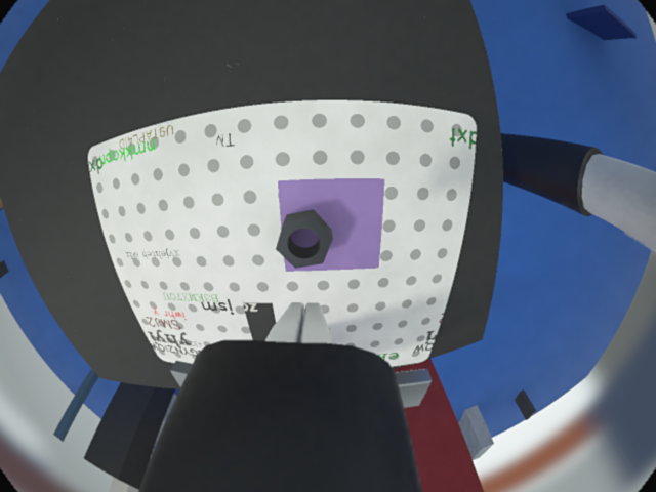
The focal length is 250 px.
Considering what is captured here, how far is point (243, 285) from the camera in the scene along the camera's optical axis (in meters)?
0.22

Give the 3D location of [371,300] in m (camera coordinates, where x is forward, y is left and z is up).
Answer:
(0.234, -0.042, -0.053)

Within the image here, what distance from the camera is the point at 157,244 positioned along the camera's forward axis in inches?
7.79

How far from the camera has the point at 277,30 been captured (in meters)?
0.13

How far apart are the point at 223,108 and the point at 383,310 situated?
23.3cm

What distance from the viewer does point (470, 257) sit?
0.724ft

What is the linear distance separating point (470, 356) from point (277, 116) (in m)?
1.77

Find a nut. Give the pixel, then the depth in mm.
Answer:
[303, 253], 196 mm

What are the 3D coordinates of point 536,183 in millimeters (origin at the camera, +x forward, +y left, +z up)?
(248, -289, 86)

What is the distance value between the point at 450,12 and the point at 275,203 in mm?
229

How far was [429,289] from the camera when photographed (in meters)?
0.23

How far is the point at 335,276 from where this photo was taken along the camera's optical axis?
220mm

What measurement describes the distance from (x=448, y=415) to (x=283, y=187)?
586 millimetres

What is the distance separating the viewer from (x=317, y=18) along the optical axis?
0.13 meters

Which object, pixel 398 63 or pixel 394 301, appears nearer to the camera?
pixel 398 63

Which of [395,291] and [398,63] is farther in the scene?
[395,291]

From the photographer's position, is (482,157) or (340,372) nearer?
(340,372)

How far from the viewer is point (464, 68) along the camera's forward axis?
0.14m
